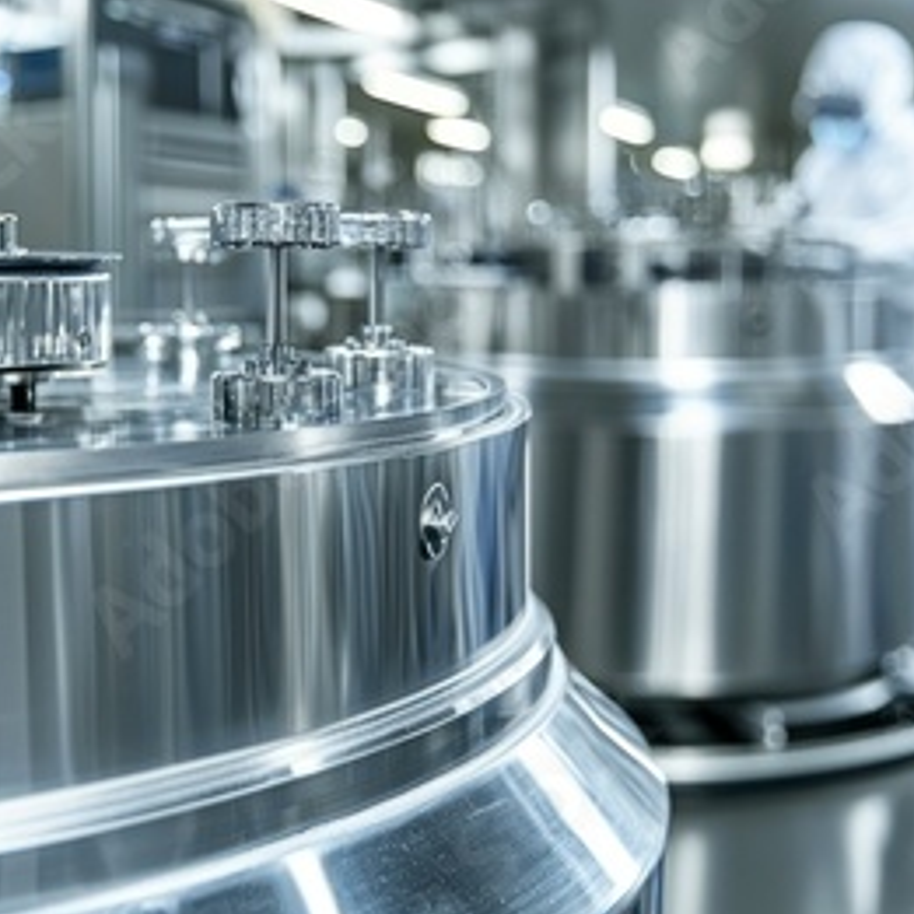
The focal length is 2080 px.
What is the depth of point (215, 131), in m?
5.213
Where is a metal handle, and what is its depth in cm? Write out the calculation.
Position in the image: (278, 243)
Endpoints: (271, 204), (278, 369)
Size in pixels = sqrt((278 - 271)^2 + (369 - 204)^2) = 165 px
Physical size ≈ 13.0 cm
Depth = focal length * physical size / size in pixels = 2080 * 13.0 / 165 = 163.9 cm
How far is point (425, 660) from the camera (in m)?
1.644
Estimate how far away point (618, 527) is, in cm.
386.7
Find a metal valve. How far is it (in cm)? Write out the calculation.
Position in the image: (278, 362)
Endpoints: (274, 204), (278, 425)
Size in pixels = sqrt((278 - 274)^2 + (425 - 204)^2) = 221 px
Physical size ≈ 17.4 cm
Depth = focal length * physical size / size in pixels = 2080 * 17.4 / 221 = 163.8 cm
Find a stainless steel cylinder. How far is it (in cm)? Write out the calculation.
Position in the image: (712, 474)
Endpoints: (464, 271), (891, 649)
Size in pixels = sqrt((891 - 464)^2 + (649 - 271)^2) = 570 px
Physical size ≈ 106.7 cm
Depth = focal length * physical size / size in pixels = 2080 * 106.7 / 570 = 389.4 cm
